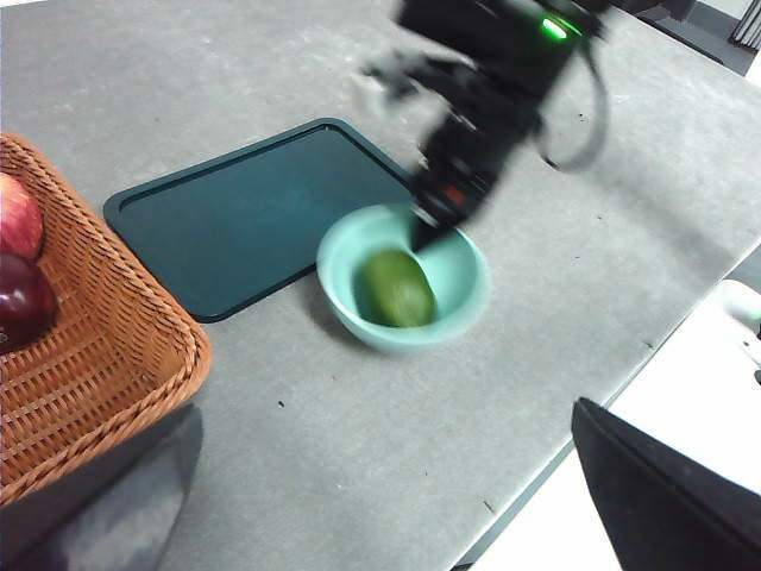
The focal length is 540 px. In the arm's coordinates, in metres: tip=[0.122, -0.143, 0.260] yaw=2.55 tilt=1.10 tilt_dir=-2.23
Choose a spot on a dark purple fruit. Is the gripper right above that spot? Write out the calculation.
Dark purple fruit: at (20, 303)
Spot straight below the gripper: below the picture
Offset right in the picture ≈ -0.210 m
Offset up in the picture ≈ 0.160 m
Picture right, in the arm's axes = (cos(yaw), sin(yaw)) = (cos(2.55), sin(2.55)) = (-0.830, 0.558)
Picture up, in the arm's axes = (-sin(yaw), cos(yaw)) = (-0.558, -0.830)
Move = offset right × picture right + offset up × picture up = -0.210 × (-0.830, 0.558) + 0.160 × (-0.558, -0.830) = (0.085, -0.250) m
New position = tip + move = (0.122, -0.143) + (0.085, -0.250) = (0.207, -0.393) m
Length of the move = √(0.085² + (-0.250)²) = 0.264 m
Lined up (within 0.02 m)? 0.264 ≥ 0.02, so no
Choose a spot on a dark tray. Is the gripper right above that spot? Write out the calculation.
Dark tray: at (239, 214)
Spot straight below the gripper: below the picture
Offset right in the picture ≈ -0.107 m
Offset up in the picture ≈ 0.314 m
Picture right, in the arm's axes = (cos(yaw), sin(yaw)) = (cos(2.55), sin(2.55)) = (-0.830, 0.558)
Picture up, in the arm's axes = (-sin(yaw), cos(yaw)) = (-0.558, -0.830)
Move = offset right × picture right + offset up × picture up = -0.107 × (-0.830, 0.558) + 0.314 × (-0.558, -0.830) = (-0.086, -0.320) m
New position = tip + move = (0.122, -0.143) + (-0.086, -0.320) = (0.036, -0.463) m
Length of the move = √((-0.086)² + (-0.320)²) = 0.331 m
Lined up (within 0.02 m)? 0.331 ≥ 0.02, so no
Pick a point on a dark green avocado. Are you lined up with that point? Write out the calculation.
Dark green avocado: at (396, 289)
Spot straight below the gripper: below the picture
Offset right in the picture ≈ 0.030 m
Offset up in the picture ≈ 0.210 m
Picture right, in the arm's axes = (cos(yaw), sin(yaw)) = (cos(2.55), sin(2.55)) = (-0.830, 0.558)
Picture up, in the arm's axes = (-sin(yaw), cos(yaw)) = (-0.558, -0.830)
Move = offset right × picture right + offset up × picture up = 0.030 × (-0.830, 0.558) + 0.210 × (-0.558, -0.830) = (-0.142, -0.158) m
New position = tip + move = (0.122, -0.143) + (-0.142, -0.158) = (-0.020, -0.301) m
Length of the move = √((-0.142)² + (-0.158)²) = 0.212 m
Lined up (within 0.02 m)? 0.212 ≥ 0.02, so no
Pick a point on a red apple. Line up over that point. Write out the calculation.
Red apple: at (13, 214)
Spot straight below the gripper: below the picture
Offset right in the picture ≈ -0.238 m
Offset up in the picture ≈ 0.225 m
Picture right, in the arm's axes = (cos(yaw), sin(yaw)) = (cos(2.55), sin(2.55)) = (-0.830, 0.558)
Picture up, in the arm's axes = (-sin(yaw), cos(yaw)) = (-0.558, -0.830)
Move = offset right × picture right + offset up × picture up = -0.238 × (-0.830, 0.558) + 0.225 × (-0.558, -0.830) = (0.072, -0.320) m
New position = tip + move = (0.122, -0.143) + (0.072, -0.320) = (0.194, -0.463) m
Length of the move = √(0.072² + (-0.320)²) = 0.328 m
Lined up before moving (within 0.02 m)? 0.328 ≥ 0.02, so no
